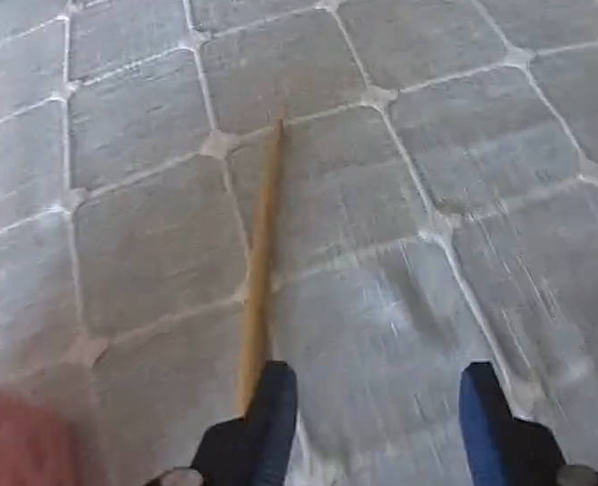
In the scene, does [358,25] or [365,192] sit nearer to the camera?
[365,192]

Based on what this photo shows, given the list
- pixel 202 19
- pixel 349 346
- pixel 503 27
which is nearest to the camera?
pixel 349 346

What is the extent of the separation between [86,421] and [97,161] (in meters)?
0.115

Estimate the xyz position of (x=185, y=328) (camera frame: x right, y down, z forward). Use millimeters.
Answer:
(-42, 31, 197)

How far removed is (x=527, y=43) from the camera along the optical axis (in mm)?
235

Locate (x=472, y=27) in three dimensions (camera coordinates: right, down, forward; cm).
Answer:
(8.3, -10.6, 24.4)

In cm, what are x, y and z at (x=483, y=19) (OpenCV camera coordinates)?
(8.9, -11.2, 24.5)

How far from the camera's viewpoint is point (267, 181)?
219 millimetres

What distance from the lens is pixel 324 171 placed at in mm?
218

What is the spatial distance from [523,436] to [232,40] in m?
0.231

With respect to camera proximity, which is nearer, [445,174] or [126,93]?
[445,174]

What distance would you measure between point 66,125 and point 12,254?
2.72 inches

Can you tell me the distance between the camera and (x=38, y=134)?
25.0cm

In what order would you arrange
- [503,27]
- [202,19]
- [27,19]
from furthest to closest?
[27,19] > [202,19] > [503,27]

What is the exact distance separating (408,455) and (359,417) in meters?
0.021

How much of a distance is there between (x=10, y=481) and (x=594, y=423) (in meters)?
0.189

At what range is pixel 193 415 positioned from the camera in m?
0.182

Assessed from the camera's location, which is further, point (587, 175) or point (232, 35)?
point (232, 35)

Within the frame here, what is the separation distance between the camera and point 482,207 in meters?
0.201

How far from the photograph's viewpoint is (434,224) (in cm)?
20.2

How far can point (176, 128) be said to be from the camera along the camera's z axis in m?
0.239

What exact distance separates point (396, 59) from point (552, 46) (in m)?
0.078

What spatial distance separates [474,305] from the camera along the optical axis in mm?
185
